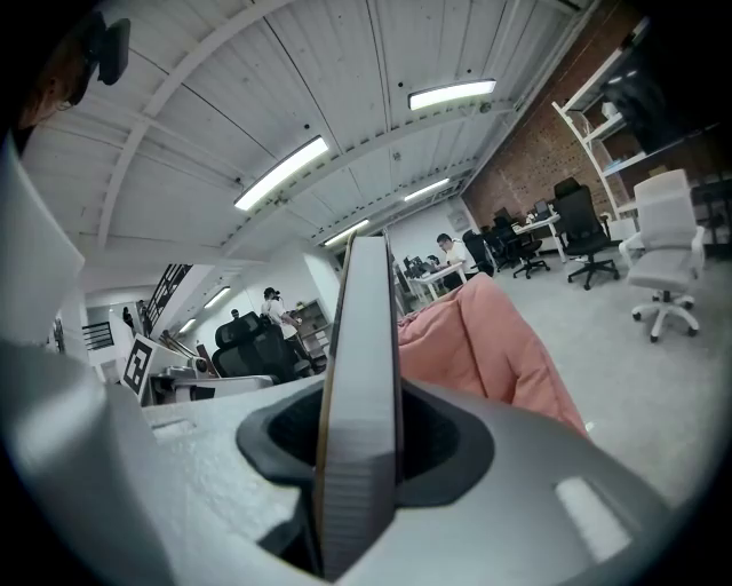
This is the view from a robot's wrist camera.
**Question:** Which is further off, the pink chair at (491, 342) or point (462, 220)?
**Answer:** Point (462, 220)

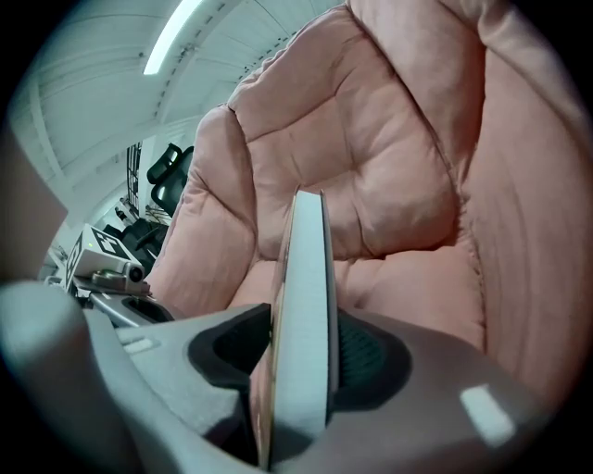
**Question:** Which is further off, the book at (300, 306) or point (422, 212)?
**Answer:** Point (422, 212)

